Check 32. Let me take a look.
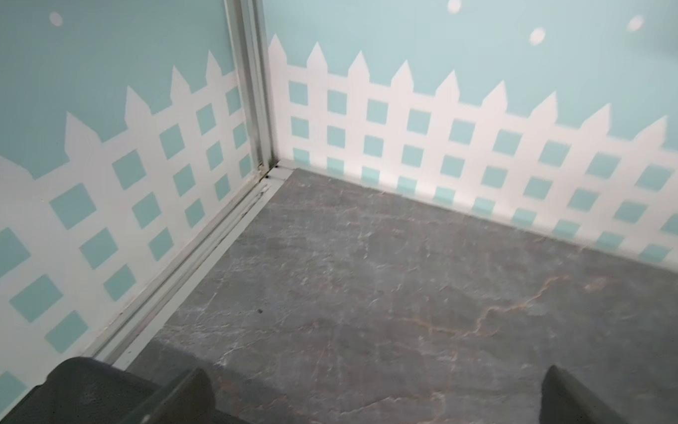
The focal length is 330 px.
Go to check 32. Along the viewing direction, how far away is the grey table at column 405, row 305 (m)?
0.343 m.
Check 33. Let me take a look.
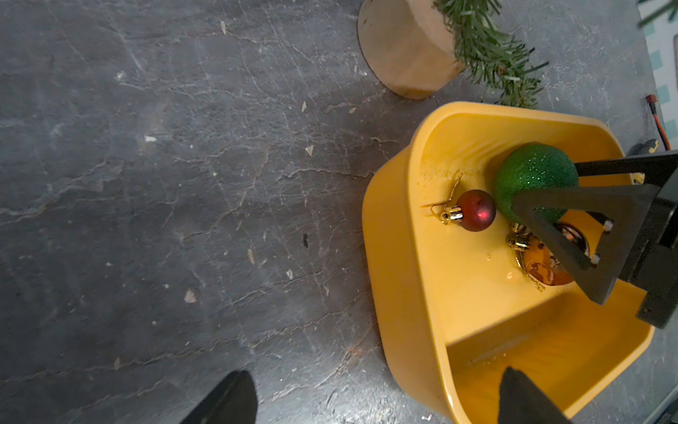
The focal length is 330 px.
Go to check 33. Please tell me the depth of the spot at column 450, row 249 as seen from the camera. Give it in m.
0.233 m.
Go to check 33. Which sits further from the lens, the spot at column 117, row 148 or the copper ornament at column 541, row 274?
The copper ornament at column 541, row 274.
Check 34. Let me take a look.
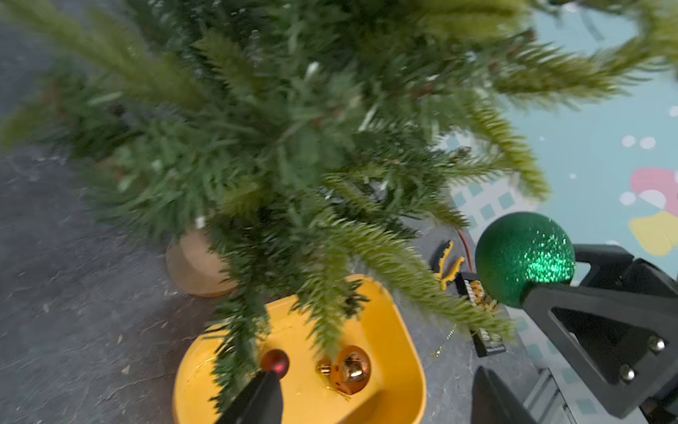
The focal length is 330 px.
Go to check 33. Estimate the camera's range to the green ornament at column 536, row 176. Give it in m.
0.225 m.
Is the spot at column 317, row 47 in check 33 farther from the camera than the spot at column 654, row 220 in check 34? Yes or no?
No.
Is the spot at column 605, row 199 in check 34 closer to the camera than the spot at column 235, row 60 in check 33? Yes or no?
No.
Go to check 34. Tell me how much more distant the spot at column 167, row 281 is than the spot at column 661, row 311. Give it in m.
0.177 m.
